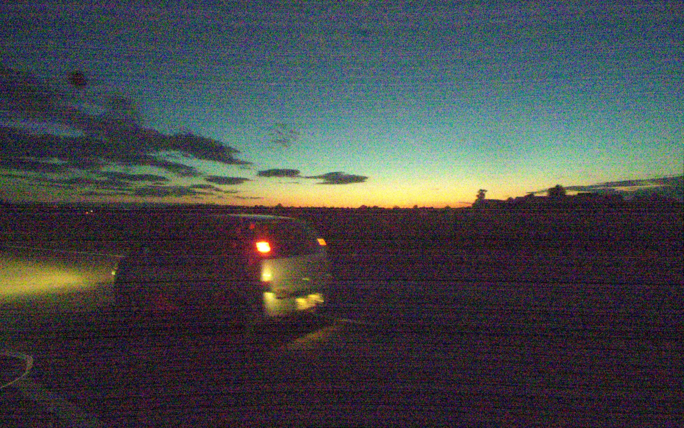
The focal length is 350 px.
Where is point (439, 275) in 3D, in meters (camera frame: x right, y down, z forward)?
(2.81, 1.54, 10.13)

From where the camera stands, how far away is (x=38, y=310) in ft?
19.9

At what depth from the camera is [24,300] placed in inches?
275

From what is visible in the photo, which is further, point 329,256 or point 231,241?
point 231,241

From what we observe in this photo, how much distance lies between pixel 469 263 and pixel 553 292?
4439 mm

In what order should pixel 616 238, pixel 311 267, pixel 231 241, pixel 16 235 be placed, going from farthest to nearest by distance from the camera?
pixel 16 235, pixel 616 238, pixel 231 241, pixel 311 267

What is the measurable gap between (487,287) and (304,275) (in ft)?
19.6

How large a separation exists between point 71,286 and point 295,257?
24.3 ft

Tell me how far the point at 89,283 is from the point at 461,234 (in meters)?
14.0

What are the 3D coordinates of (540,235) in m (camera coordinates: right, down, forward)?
(8.98, 0.66, 15.85)

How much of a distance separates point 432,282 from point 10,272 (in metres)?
12.6

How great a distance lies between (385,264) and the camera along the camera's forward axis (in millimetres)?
12883

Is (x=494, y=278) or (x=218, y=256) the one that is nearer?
(x=218, y=256)

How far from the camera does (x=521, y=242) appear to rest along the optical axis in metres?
15.7

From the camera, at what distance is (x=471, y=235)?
1594 cm

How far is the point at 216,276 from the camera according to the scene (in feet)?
15.0

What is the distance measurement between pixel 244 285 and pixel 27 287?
7.40 m

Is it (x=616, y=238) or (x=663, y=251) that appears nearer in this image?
(x=663, y=251)

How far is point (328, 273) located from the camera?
386cm

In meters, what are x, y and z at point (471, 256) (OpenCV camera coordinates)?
(4.69, 1.27, 12.71)

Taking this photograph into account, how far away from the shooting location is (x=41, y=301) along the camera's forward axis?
689cm

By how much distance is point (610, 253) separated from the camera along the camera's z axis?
12091 millimetres

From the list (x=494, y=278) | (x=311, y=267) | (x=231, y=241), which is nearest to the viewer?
(x=311, y=267)
